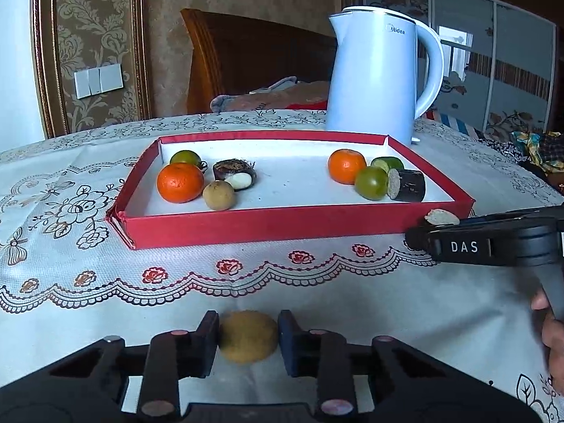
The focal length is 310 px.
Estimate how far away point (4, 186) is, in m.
0.356
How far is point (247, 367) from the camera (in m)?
0.148
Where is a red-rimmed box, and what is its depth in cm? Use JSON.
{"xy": [324, 213], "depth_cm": 22.4}
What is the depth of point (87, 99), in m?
0.804
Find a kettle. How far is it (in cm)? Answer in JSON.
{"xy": [372, 95], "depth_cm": 38.7}
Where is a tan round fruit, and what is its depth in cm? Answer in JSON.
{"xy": [247, 333], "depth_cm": 13.8}
